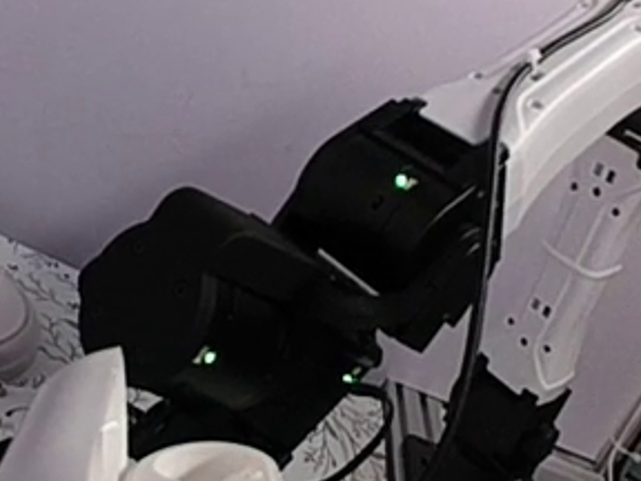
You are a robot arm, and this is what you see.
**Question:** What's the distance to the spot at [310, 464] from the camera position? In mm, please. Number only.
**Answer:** 601

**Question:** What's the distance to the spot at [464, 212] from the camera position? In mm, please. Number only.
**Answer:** 295

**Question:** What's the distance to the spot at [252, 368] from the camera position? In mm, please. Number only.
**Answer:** 263

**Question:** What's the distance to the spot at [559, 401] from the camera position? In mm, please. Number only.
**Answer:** 550

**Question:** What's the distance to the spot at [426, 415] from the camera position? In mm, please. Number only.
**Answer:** 781

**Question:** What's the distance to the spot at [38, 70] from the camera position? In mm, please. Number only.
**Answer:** 725

